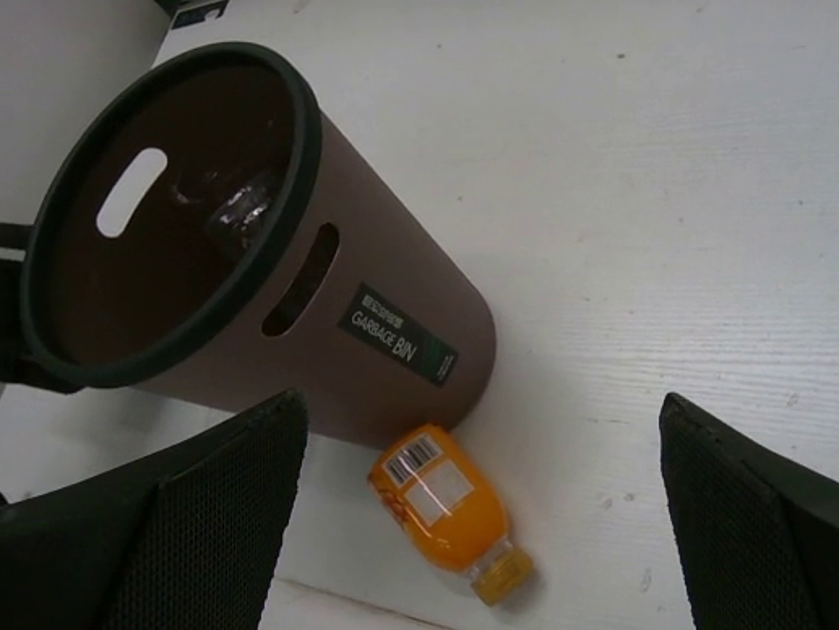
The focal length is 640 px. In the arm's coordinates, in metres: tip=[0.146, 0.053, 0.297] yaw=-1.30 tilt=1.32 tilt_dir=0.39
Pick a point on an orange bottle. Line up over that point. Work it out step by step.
Orange bottle: pixel (440, 499)
Where the gripper would land: (687, 536)
Error right in the image ≈ -0.140 m
Error up in the image ≈ 0.020 m
Image right, in the arm's axes = (cos(yaw), sin(yaw)) = (cos(-1.30), sin(-1.30)) = (0.267, -0.964)
Image up, in the arm's axes = (-sin(yaw), cos(yaw)) = (0.964, 0.267)
Move = error right × image right + error up × image up = -0.140 × (0.267, -0.964) + 0.020 × (0.964, 0.267) = (-0.018, 0.140) m
Goal = tip + move = (0.146, 0.053) + (-0.018, 0.140) = (0.128, 0.193) m
Length of the move = √((-0.018)² + 0.140²) = 0.141 m
Already lined up (within 0.02 m)? 0.141 ≥ 0.02, so no
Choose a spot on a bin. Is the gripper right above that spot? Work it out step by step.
Bin: pixel (378, 304)
Where the gripper would land: (687, 536)
Error right in the image ≈ -0.130 m
Error up in the image ≈ 0.111 m
Image right, in the arm's axes = (cos(yaw), sin(yaw)) = (cos(-1.30), sin(-1.30)) = (0.267, -0.964)
Image up, in the arm's axes = (-sin(yaw), cos(yaw)) = (0.964, 0.267)
Move = error right × image right + error up × image up = -0.130 × (0.267, -0.964) + 0.111 × (0.964, 0.267) = (0.072, 0.155) m
Goal = tip + move = (0.146, 0.053) + (0.072, 0.155) = (0.218, 0.208) m
Length of the move = √(0.072² + 0.155²) = 0.171 m
Lined up (within 0.02 m)? 0.171 ≥ 0.02, so no
